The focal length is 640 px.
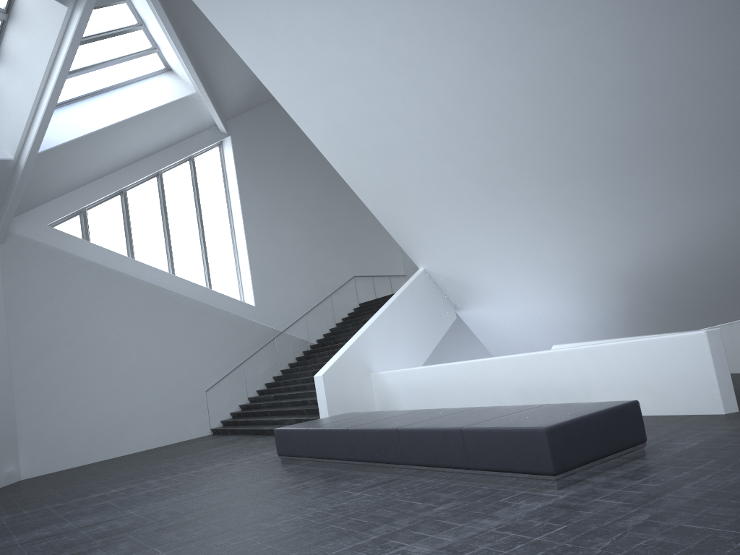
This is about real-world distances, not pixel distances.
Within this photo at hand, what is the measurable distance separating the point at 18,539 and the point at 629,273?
11231 mm

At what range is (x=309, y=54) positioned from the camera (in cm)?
1210

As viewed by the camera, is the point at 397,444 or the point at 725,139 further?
the point at 725,139

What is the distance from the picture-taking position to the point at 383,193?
15.6 meters

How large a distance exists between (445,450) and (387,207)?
985 cm

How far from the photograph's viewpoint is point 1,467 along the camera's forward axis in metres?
14.0

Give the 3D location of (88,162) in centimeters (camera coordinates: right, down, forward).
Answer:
(-732, -298, 1667)

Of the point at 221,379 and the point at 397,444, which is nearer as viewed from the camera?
the point at 397,444

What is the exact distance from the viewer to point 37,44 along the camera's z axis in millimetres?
12596

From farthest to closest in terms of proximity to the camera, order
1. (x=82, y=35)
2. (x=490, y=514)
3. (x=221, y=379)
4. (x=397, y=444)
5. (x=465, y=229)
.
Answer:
(x=221, y=379) > (x=465, y=229) > (x=82, y=35) > (x=397, y=444) > (x=490, y=514)

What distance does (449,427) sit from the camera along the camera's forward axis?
700 centimetres

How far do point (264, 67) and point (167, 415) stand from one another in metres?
9.92

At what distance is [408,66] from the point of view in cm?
1087

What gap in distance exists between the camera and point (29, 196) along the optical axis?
15637mm

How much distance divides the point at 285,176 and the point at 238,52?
998 cm

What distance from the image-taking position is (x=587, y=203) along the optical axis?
37.9 feet

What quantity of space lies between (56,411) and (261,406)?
17.5 ft

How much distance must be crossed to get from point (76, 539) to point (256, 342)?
44.6 feet

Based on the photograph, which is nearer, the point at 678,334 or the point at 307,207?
the point at 678,334

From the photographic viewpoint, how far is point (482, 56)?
31.9ft

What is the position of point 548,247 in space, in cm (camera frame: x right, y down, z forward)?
(380, -64, 1367)

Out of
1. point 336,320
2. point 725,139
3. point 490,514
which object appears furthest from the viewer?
point 336,320

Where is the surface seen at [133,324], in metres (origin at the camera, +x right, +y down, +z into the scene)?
(-6.49, 1.30, 17.58)
